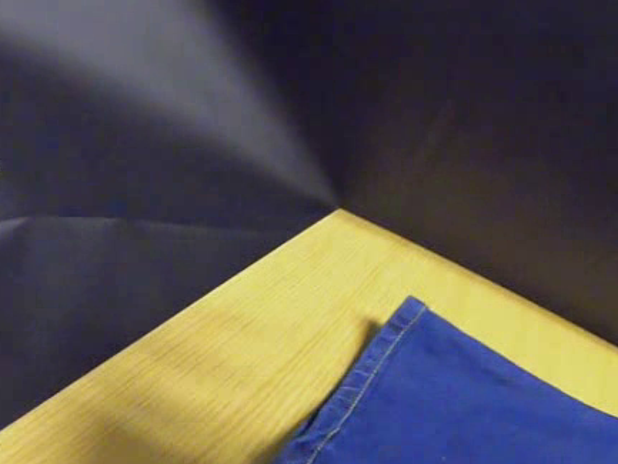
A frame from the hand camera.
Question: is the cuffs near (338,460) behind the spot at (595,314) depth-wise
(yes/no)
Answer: No

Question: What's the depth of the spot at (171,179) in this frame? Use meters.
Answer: Measured from the camera, the spot at (171,179) is 0.387 meters away.

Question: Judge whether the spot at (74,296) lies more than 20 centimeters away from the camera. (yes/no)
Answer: Yes

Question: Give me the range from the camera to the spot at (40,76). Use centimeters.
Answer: From the viewpoint of this photo, the spot at (40,76) is 30.2 centimeters away.

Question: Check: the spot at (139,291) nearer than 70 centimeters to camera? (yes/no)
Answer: Yes

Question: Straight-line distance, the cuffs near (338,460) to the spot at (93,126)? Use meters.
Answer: distance from the cuffs near (338,460) to the spot at (93,126) is roughly 0.332 meters

